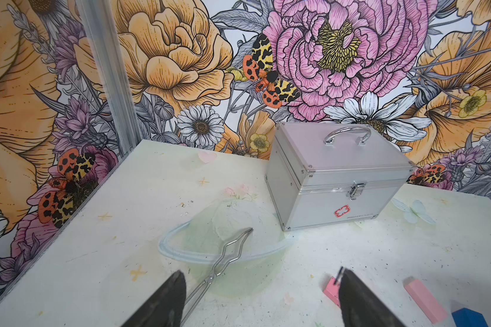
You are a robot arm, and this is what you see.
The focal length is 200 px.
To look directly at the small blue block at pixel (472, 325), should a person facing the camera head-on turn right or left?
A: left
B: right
A
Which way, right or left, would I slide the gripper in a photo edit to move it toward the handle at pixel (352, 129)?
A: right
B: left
A
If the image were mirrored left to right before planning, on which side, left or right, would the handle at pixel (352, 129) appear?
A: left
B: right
A
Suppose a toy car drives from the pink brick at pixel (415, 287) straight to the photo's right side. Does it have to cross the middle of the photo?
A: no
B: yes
A
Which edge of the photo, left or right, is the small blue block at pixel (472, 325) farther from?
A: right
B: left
B
